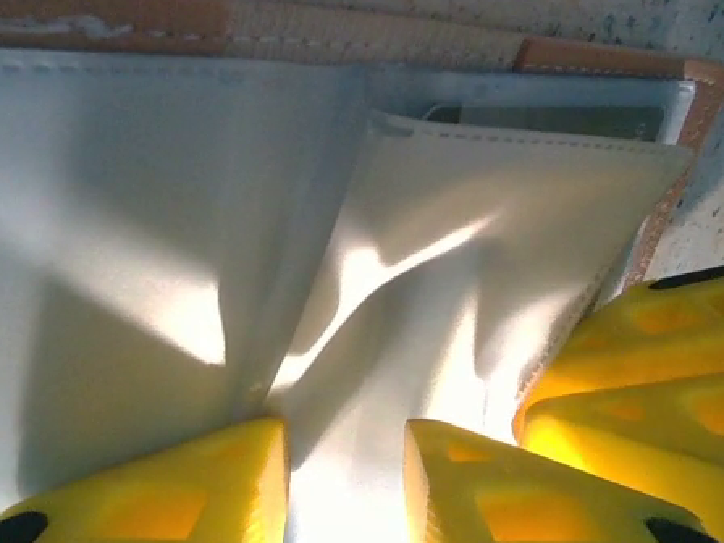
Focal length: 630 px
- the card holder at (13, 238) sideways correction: Left: 0.032 m.
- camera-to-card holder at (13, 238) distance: 0.060 m.
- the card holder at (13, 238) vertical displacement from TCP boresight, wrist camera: Up: 0.044 m.
